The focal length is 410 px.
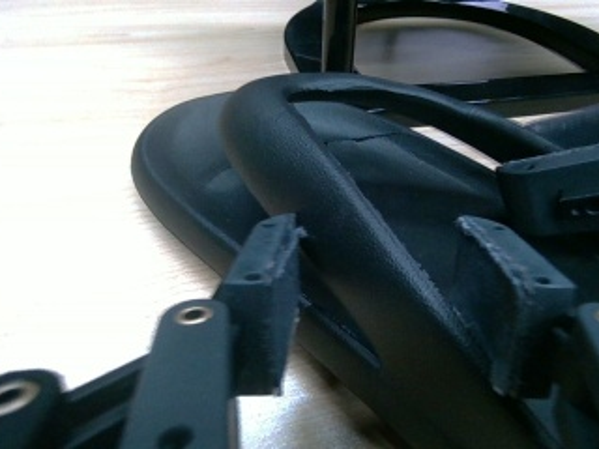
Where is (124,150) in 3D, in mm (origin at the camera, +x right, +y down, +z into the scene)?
(-90, -38, 219)

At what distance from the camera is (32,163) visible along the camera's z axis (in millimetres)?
211

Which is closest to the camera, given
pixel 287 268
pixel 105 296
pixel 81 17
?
pixel 287 268

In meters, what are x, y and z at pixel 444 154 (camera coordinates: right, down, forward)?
(0.064, -0.031, 0.173)

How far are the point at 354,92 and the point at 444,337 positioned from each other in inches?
4.21

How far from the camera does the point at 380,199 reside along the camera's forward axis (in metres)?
0.165

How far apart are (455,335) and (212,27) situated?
1.155 ft

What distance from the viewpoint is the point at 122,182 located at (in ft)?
0.658

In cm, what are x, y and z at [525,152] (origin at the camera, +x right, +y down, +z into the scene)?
(8.4, -2.7, 14.4)

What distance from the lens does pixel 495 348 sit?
0.239ft

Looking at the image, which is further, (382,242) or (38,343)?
(38,343)

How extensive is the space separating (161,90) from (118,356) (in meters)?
0.186

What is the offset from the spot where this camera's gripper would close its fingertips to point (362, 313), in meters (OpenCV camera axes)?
(-0.007, 0.012, -0.022)

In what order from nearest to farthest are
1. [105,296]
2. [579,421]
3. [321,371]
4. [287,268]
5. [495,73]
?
[579,421] → [287,268] → [321,371] → [105,296] → [495,73]

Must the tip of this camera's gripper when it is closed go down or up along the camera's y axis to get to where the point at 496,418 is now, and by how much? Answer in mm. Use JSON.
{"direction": "down", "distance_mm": 29}

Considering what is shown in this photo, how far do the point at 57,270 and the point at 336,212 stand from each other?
0.121m

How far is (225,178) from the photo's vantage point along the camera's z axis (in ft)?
0.567

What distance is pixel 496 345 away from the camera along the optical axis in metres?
0.072

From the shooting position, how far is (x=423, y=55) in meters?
0.316

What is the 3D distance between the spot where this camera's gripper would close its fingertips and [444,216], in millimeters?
59

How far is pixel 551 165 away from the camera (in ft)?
0.368

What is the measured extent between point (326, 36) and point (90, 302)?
157 mm

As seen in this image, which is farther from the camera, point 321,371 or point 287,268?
point 321,371

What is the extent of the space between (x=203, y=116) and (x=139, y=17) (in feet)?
0.733

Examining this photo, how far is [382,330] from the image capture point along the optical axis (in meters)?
0.087

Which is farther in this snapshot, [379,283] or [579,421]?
[379,283]

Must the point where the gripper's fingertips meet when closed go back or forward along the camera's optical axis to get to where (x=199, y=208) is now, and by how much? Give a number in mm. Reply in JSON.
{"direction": "forward", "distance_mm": 45}
